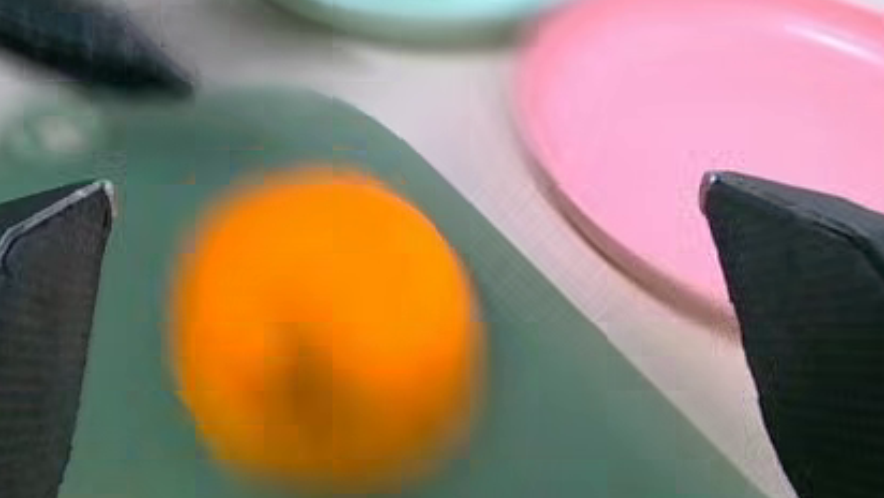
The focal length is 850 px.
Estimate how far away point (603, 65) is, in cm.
34.1
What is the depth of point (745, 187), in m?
0.09
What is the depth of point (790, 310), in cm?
8.3
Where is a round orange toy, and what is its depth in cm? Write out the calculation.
Position in the image: (329, 338)
Edges: (175, 324), (481, 338)
Apparent size = sqrt((481 - 175)^2 + (338 - 324)^2) = 306 px
Physical size: about 7.0 cm
Distance from the camera = focal length * physical size / apparent size = 850 * 7.0 / 306 = 19.4 cm
